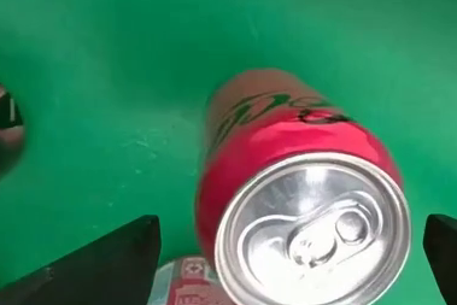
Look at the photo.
> How much distance separates the camera from the red cola can at (311,238)?
About 10.4 centimetres.
> For alignment with the red cola can at (311,238), what lateral step should the arm take?
Right 0.2 centimetres.
